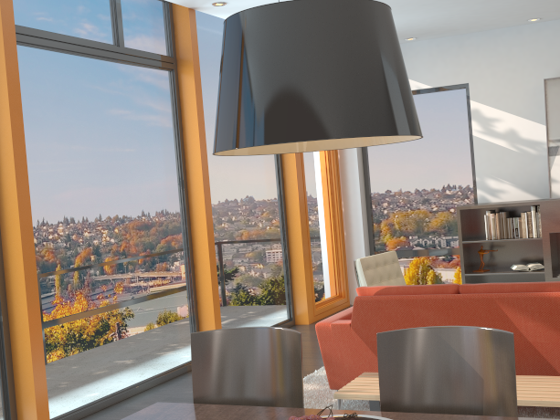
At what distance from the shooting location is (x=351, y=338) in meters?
5.05

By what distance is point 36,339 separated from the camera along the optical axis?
5.20 m

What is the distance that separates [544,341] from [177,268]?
3449 mm

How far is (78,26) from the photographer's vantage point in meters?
6.06

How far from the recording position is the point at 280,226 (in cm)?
888

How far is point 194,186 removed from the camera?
716 cm

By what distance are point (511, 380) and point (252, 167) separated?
5924 millimetres

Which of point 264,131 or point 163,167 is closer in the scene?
point 264,131

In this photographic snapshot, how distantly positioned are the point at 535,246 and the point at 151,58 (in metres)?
4.84

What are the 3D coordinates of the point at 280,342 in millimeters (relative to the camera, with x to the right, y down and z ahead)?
(0, 509, 3104)

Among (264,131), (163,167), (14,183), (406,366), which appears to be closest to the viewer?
(264,131)

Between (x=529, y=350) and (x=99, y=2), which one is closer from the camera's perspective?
(x=529, y=350)

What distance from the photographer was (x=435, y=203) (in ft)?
32.0

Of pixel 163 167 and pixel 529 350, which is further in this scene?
pixel 163 167

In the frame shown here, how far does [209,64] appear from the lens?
25.4 ft

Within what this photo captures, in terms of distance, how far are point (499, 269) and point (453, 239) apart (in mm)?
814

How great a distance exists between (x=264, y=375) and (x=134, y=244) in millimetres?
3563

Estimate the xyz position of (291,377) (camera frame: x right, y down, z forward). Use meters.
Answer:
(0.04, 0.63, 3.03)

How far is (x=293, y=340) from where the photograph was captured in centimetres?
302

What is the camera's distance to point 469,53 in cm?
939

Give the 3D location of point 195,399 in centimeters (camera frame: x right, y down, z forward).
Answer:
(-32, 73, 315)

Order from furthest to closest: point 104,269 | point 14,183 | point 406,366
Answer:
point 104,269 → point 14,183 → point 406,366

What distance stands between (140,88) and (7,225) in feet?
6.45
